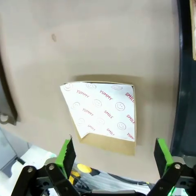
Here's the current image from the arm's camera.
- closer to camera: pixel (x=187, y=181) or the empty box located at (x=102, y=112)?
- It's pixel (x=187, y=181).
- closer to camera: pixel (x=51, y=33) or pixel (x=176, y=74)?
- It's pixel (x=176, y=74).
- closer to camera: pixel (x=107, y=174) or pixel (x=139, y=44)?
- It's pixel (x=139, y=44).
